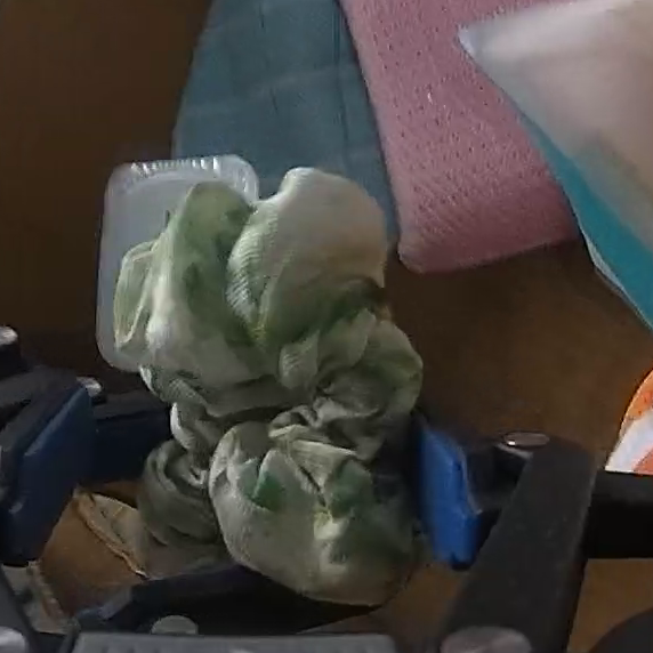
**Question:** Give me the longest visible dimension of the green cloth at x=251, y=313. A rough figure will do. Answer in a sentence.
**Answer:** I'd say 6 centimetres.

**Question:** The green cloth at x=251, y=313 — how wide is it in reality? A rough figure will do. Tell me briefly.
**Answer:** 4 centimetres or so.

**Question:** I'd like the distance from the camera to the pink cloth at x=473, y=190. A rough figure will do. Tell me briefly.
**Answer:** Maybe 24 centimetres.

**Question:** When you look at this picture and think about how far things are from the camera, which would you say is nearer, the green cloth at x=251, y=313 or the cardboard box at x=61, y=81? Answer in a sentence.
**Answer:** That's the green cloth.

